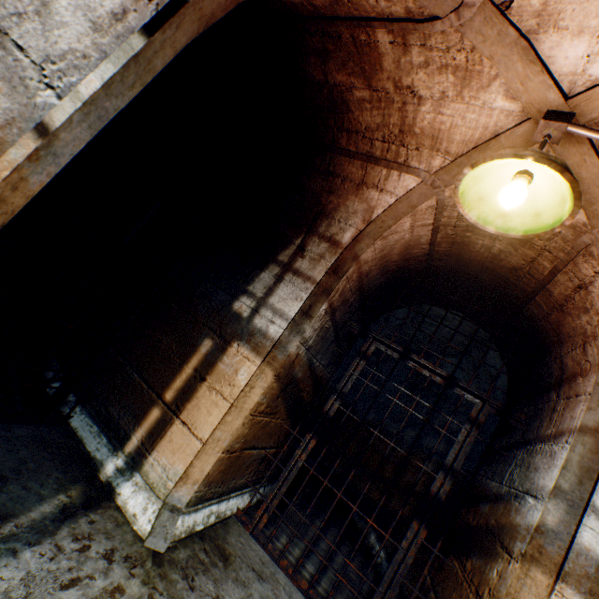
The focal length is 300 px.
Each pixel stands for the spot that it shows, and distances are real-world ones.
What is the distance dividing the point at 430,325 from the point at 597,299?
8.56 feet

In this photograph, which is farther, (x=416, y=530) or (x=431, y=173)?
(x=416, y=530)

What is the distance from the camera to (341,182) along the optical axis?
7.97 feet

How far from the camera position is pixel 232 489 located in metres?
2.70

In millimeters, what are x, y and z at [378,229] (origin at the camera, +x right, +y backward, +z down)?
(625, -2365, -551)

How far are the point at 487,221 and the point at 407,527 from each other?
13.4ft

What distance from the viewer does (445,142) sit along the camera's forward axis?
1842mm

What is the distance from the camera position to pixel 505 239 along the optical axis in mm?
2230

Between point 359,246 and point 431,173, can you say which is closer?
point 431,173

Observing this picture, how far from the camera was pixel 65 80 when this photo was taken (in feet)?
2.22

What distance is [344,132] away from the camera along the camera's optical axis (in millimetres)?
2223

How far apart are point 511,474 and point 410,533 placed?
0.90m

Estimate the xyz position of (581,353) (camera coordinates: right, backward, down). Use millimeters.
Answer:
(1816, -1928, 346)

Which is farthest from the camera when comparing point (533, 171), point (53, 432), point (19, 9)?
point (53, 432)

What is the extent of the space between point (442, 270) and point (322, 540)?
3330 mm

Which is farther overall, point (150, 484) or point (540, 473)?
point (150, 484)

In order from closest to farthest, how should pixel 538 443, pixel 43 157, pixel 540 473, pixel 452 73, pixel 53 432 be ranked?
1. pixel 43 157
2. pixel 452 73
3. pixel 540 473
4. pixel 538 443
5. pixel 53 432

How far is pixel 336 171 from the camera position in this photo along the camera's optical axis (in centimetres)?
242

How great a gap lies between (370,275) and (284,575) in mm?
2638

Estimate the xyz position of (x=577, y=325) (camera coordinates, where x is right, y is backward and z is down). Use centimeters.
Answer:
(184, -198, 17)

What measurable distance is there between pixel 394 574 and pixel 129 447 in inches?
87.8

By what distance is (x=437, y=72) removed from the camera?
1.56m

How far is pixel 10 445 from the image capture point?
1889 mm
